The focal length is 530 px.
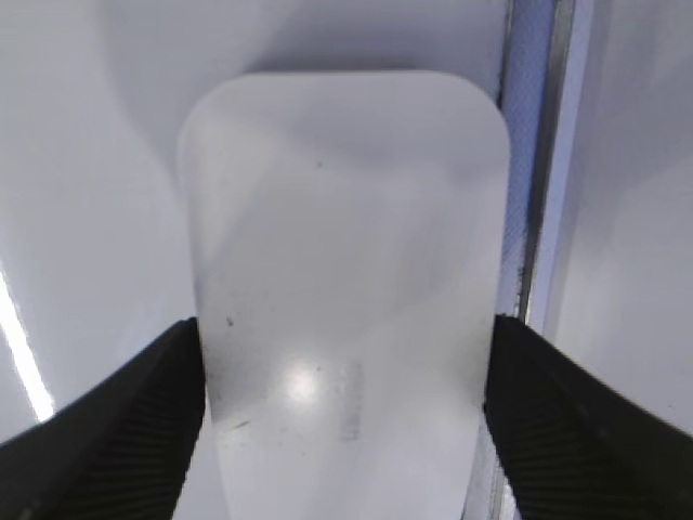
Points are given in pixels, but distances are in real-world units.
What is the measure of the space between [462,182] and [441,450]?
0.07m

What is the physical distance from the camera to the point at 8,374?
16.2 cm

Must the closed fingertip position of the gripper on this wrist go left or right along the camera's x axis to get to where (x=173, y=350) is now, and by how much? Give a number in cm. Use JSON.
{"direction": "left", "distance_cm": 3.2}

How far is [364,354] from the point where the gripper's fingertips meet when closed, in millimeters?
8

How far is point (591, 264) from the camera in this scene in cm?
15.9

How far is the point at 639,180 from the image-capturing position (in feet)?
0.48

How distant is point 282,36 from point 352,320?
6.6 cm

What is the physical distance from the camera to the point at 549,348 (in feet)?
0.33

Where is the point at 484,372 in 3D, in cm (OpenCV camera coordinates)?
(3.0, 2.9, 11.8)

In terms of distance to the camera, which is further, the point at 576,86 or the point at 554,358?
the point at 576,86

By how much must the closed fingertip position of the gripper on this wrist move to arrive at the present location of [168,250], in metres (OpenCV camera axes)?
(-0.048, -0.023, 0.024)

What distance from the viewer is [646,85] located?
0.441 feet

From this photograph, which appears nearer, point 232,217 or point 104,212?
point 232,217

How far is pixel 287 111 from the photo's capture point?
0.323 feet

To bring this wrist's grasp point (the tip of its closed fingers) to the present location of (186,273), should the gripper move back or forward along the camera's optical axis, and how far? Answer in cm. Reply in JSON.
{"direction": "forward", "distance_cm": 2.7}

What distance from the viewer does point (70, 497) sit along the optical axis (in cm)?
6.7

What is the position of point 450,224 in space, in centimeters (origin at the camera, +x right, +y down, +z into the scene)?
(2.0, -0.3, 10.7)

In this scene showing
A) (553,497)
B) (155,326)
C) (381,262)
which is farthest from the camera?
(155,326)

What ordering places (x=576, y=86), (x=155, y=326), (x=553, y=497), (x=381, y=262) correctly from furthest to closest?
(x=155, y=326)
(x=576, y=86)
(x=381, y=262)
(x=553, y=497)

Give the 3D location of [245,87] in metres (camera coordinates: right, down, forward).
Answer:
(-0.019, -0.028, 0.097)

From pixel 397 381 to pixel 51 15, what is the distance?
111 mm

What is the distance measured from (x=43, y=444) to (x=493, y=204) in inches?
3.37

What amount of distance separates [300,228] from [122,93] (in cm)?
5.8

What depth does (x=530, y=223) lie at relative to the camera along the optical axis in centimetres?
14.5

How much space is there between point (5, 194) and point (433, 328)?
111mm

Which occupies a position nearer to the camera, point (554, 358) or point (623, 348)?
point (554, 358)

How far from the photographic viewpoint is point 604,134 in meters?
0.14
